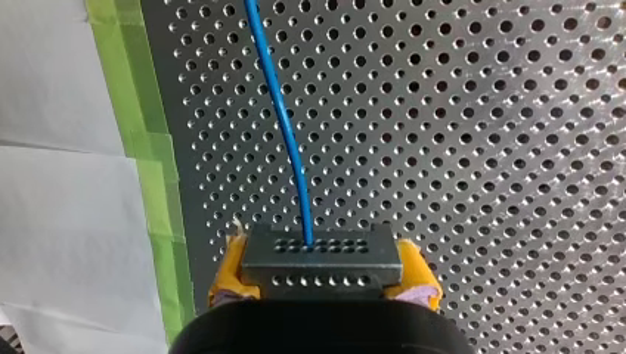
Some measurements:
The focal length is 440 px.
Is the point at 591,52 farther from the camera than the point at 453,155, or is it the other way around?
The point at 453,155.

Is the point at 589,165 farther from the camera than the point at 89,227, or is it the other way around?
The point at 89,227.

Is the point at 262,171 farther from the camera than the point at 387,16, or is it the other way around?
The point at 262,171.

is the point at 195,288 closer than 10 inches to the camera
No.

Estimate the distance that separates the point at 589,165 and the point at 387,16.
7.4 inches.

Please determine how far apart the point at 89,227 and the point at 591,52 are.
19.1 inches.

